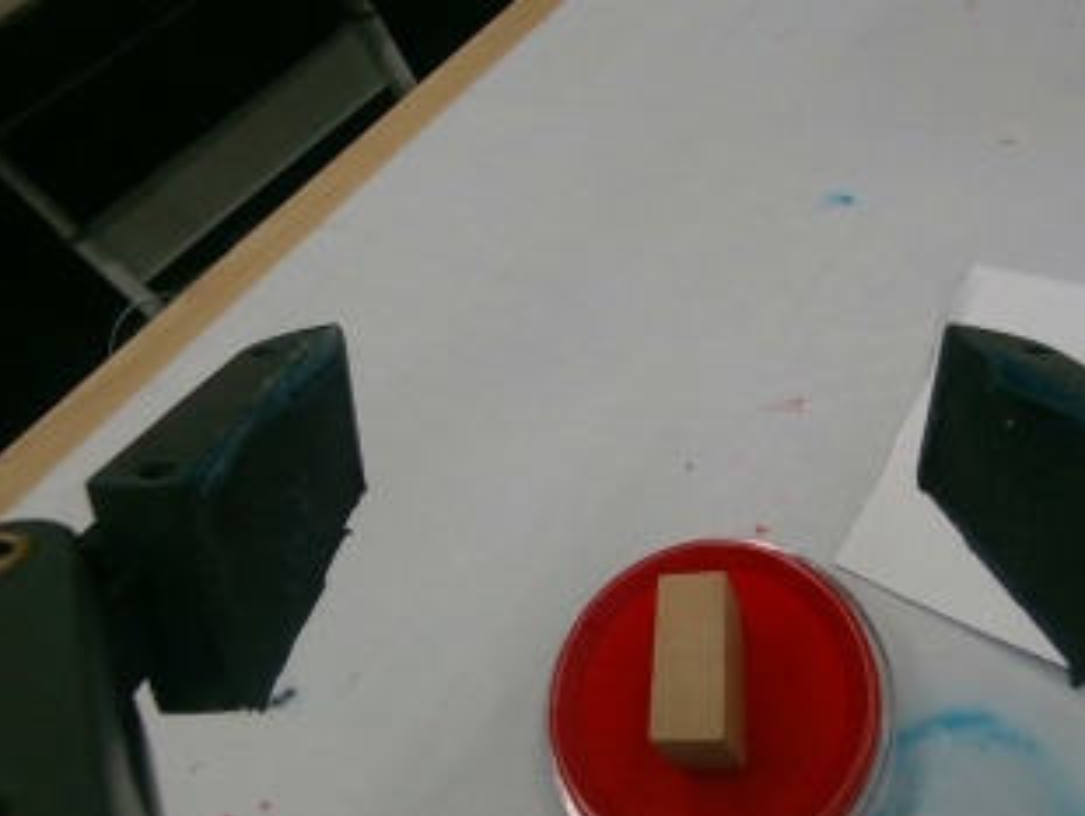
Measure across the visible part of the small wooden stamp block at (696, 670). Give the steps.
Actual size ≈ 3.9 cm
Edges: (696, 572), (696, 768)
Size in the image = 768 − 572 = 196 px
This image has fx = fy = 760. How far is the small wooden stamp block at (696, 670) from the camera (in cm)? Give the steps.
Distance = focal length × actual size ÷ size in the image = 760 × 3.9 ÷ 196 = 15.1 cm
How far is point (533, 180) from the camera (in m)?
0.366
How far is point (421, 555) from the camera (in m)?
0.246
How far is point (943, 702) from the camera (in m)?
0.168
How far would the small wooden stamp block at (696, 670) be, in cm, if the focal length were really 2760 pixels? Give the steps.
Distance = focal length × actual size ÷ size in the image = 2760 × 3.9 ÷ 196 = 54.9 cm
